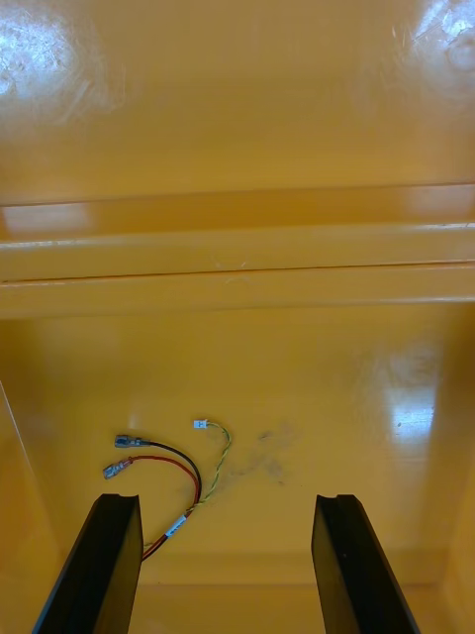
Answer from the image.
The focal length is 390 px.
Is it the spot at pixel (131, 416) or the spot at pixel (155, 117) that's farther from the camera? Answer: The spot at pixel (131, 416).
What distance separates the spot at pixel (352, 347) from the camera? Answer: Approx. 22.2 centimeters.
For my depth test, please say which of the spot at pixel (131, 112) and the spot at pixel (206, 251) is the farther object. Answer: The spot at pixel (131, 112).
